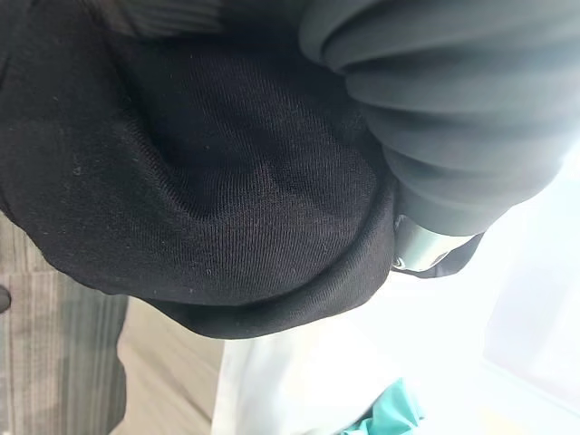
* **real distance the spot at pixel 410,145 to the spot at pixel 478,175:** 2.0cm
* **real distance the spot at pixel 463,174 to the spot at pixel 431,50:** 3.5cm
* **real distance the spot at pixel 538,56 to the spot at pixel 205,220:** 7.4cm
